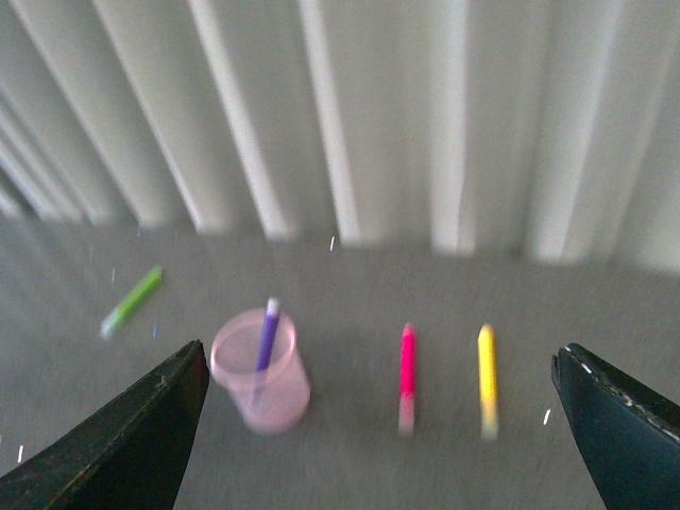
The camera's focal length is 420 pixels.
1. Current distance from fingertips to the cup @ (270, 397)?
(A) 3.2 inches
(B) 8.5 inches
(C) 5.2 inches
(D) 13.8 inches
D
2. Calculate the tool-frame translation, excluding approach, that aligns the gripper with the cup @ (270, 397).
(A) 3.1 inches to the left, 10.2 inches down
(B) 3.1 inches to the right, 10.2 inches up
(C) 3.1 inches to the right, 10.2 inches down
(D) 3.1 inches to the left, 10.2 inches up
A
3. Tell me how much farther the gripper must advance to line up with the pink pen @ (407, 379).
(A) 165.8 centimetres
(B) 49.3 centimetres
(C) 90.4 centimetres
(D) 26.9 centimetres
D
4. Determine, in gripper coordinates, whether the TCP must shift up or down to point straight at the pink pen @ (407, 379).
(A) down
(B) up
A
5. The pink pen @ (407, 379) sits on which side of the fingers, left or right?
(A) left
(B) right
B
